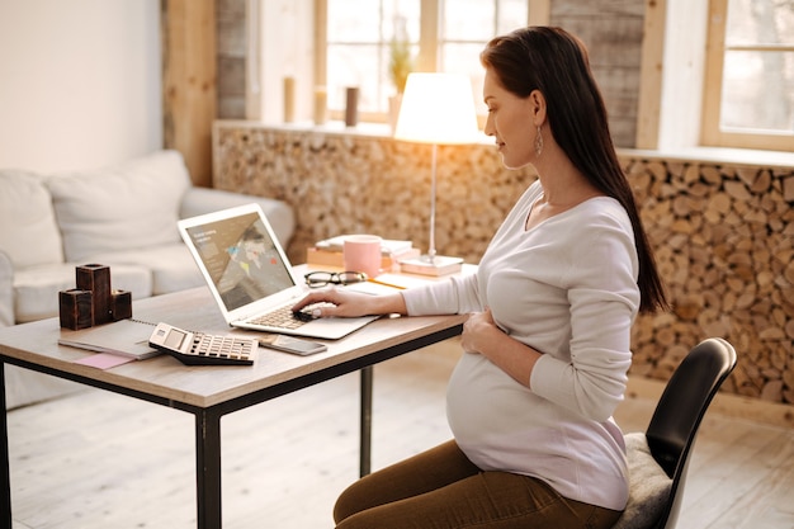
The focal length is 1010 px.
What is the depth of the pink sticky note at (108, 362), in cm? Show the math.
Edges: (76, 362), (133, 360)
True size across the view ≈ 10.7 cm
Apparent size = √((133 - 76)² + (362 - 360)²) = 57 px
Depth = focal length · true size / apparent size = 1010 · 10.7 / 57 = 189.6 cm
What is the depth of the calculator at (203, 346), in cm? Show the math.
Edges: (148, 340), (256, 358)
True size across the view ≈ 21.1 cm
Apparent size = √((256 - 148)² + (358 - 340)²) = 109 px
Depth = focal length · true size / apparent size = 1010 · 21.1 / 109 = 195.5 cm
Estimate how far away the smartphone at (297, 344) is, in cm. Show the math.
Edges: (259, 339), (324, 352)
True size across the view ≈ 13.3 cm
Apparent size = √((324 - 259)² + (352 - 339)²) = 66 px
Depth = focal length · true size / apparent size = 1010 · 13.3 / 66 = 203.5 cm
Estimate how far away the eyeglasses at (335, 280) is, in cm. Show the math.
Edges: (305, 280), (366, 275)
True size across the view ≈ 16.4 cm
Apparent size = √((366 - 305)² + (280 - 275)²) = 61 px
Depth = focal length · true size / apparent size = 1010 · 16.4 / 61 = 271.5 cm
